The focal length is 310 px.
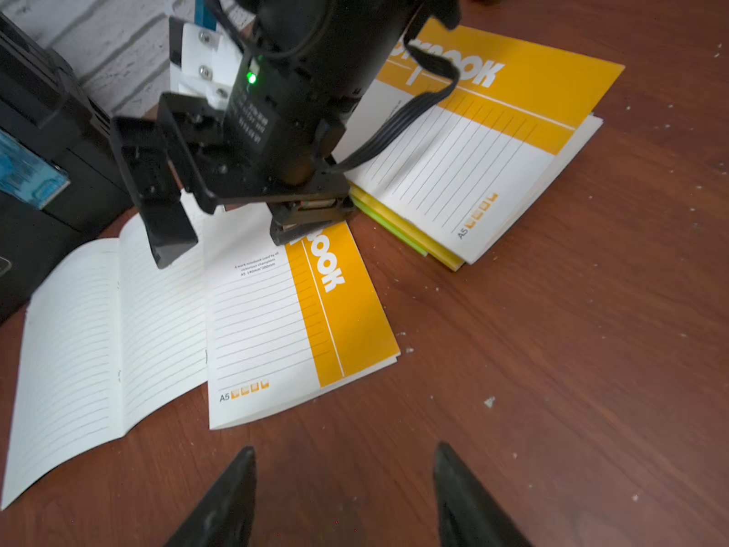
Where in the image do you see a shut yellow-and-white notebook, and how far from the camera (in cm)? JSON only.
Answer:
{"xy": [296, 321], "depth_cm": 24.7}

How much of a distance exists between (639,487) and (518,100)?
0.750 ft

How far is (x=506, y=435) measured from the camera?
0.18 meters

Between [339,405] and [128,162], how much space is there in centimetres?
18.6

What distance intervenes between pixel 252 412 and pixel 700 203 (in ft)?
1.07

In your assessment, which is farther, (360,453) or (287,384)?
(287,384)

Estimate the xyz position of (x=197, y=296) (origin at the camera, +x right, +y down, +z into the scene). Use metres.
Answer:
(-0.162, 0.021, 0.286)

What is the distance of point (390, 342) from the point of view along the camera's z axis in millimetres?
220

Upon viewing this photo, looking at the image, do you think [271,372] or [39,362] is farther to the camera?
[39,362]

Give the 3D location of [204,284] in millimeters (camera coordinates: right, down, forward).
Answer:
(-157, 11, 290)

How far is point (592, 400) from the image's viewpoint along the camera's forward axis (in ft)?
0.58

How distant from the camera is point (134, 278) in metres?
0.32

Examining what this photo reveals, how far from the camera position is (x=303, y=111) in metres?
0.16

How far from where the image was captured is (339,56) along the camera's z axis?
0.479 ft

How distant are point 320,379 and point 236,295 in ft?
0.38

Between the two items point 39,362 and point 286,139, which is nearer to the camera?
point 286,139

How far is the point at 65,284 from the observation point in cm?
34.3

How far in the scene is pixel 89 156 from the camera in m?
0.32
